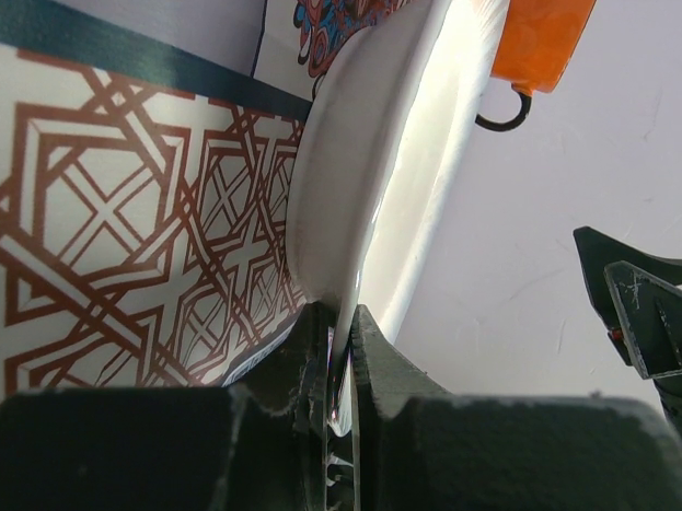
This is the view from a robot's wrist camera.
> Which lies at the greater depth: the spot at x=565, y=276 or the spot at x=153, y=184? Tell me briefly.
The spot at x=565, y=276 lies farther out.
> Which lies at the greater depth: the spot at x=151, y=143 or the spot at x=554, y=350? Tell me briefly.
The spot at x=554, y=350 lies farther out.
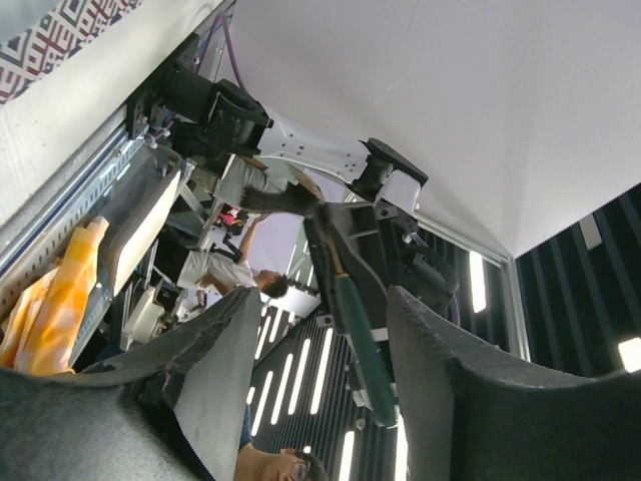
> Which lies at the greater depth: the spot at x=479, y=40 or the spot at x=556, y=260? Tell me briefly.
The spot at x=556, y=260 lies farther out.
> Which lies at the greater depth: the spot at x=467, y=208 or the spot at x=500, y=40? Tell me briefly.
The spot at x=467, y=208 lies farther out.
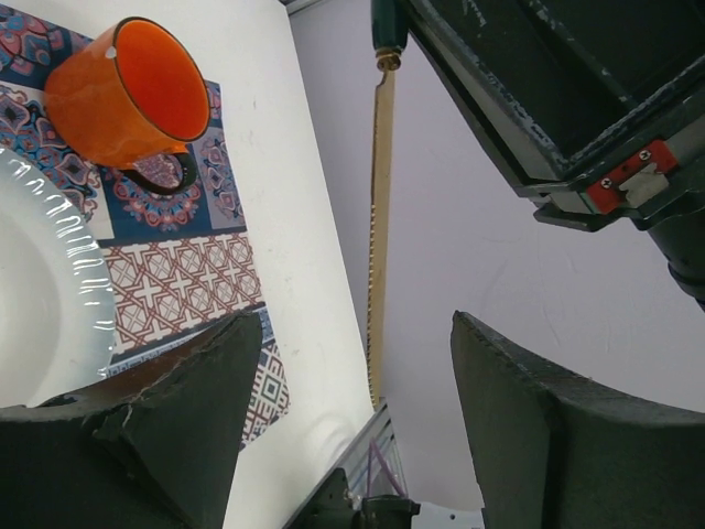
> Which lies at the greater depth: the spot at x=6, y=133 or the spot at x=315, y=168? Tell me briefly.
The spot at x=315, y=168 lies farther out.
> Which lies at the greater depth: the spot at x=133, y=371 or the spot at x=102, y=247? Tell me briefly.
The spot at x=102, y=247 lies farther out.
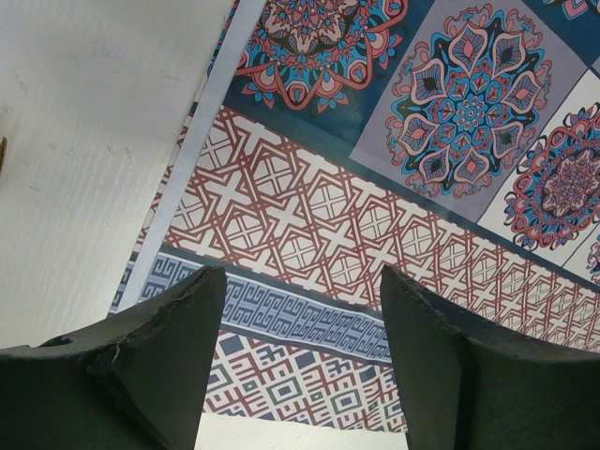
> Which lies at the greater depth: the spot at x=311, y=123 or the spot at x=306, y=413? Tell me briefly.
The spot at x=306, y=413 lies farther out.
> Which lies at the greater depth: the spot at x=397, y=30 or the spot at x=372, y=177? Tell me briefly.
The spot at x=372, y=177 lies farther out.
